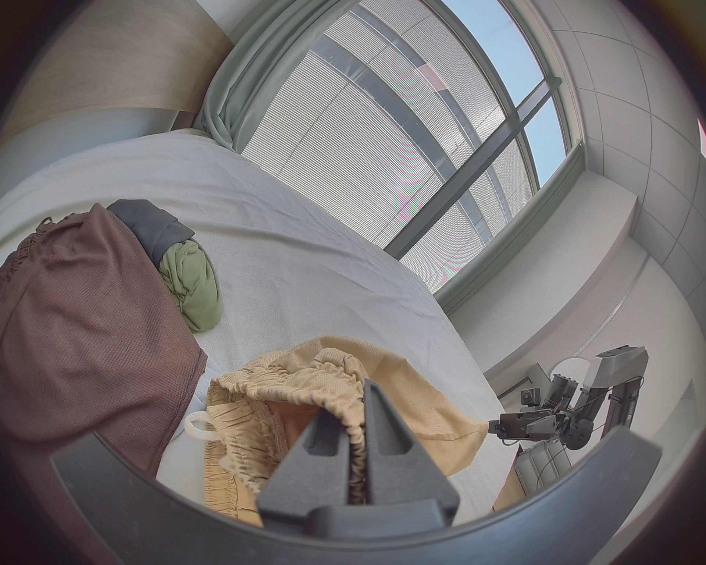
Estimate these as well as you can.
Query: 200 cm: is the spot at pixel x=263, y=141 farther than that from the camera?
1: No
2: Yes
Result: 1
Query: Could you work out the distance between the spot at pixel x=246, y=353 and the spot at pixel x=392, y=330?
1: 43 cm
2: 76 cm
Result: 1
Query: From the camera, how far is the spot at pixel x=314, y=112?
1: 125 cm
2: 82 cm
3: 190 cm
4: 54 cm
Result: 2
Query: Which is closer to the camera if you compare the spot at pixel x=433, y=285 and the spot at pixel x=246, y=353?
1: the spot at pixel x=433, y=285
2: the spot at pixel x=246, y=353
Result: 2
